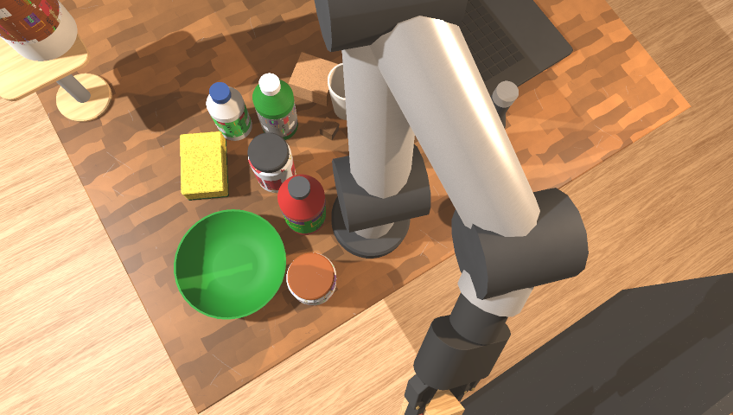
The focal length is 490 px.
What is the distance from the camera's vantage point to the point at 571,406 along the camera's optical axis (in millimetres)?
886

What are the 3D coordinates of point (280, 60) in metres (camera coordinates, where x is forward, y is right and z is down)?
(0.882, -0.156, -0.266)

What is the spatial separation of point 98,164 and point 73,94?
0.394 ft

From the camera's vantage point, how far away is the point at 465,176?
1.440ft

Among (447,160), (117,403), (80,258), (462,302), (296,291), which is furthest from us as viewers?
(80,258)

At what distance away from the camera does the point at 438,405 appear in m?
0.608

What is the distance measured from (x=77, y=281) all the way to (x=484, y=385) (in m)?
1.166

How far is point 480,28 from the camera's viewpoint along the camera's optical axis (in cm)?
91.3

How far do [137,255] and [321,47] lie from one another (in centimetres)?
48.2

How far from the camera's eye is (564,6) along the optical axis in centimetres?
95.2

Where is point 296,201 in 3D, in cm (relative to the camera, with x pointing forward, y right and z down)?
(67.2, -9.6, -0.8)

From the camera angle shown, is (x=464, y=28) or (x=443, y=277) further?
(x=443, y=277)

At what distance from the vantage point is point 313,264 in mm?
695

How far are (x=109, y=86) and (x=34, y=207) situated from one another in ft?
2.538

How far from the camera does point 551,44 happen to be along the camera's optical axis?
0.914 m

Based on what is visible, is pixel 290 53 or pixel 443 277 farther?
pixel 443 277

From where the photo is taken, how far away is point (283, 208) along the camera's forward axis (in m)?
0.692
